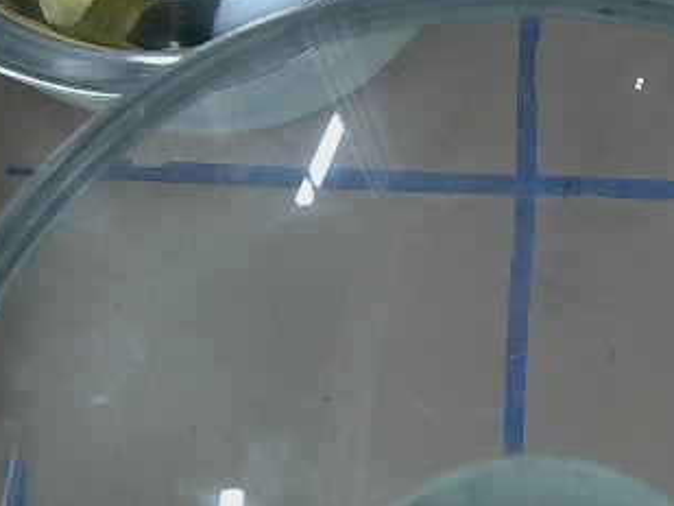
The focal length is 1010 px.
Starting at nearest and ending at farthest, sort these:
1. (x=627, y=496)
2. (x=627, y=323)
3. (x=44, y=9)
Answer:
(x=627, y=496), (x=44, y=9), (x=627, y=323)

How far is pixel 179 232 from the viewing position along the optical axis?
496 mm

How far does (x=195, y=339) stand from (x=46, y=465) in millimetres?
93

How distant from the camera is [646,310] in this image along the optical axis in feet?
1.597

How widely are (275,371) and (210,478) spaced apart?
59 millimetres

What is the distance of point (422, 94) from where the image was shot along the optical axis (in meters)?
0.490

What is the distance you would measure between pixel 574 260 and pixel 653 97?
0.288ft

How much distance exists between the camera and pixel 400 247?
1.623ft

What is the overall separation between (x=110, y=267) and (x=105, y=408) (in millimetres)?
67

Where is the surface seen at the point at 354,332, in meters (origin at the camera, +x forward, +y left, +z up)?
(0.496, -0.009, -0.039)

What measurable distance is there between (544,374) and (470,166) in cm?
10.9

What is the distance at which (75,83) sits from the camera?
37.0cm

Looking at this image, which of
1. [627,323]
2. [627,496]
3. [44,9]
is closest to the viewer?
[627,496]

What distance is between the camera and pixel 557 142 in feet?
1.596

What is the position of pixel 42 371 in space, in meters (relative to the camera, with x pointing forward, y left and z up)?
(0.500, 0.138, -0.057)

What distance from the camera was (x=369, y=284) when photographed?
1.626 ft

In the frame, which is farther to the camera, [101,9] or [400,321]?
[400,321]

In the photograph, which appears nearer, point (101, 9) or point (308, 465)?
point (101, 9)

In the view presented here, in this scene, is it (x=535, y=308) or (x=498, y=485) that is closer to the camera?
(x=498, y=485)

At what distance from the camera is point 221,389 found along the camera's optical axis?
1.620 feet

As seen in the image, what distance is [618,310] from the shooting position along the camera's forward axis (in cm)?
48.8

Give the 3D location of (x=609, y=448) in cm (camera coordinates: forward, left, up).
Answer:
(49.2, -13.5, -9.7)
